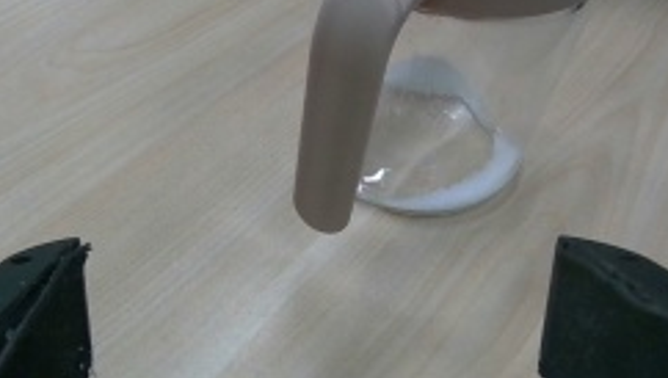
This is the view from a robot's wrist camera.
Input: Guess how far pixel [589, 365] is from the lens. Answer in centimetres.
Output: 8.8
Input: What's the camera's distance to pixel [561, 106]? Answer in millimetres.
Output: 257
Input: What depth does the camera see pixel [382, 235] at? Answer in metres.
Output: 0.202
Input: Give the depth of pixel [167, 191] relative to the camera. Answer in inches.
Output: 8.1
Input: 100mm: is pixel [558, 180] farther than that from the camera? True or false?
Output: true
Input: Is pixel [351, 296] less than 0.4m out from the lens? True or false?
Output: true
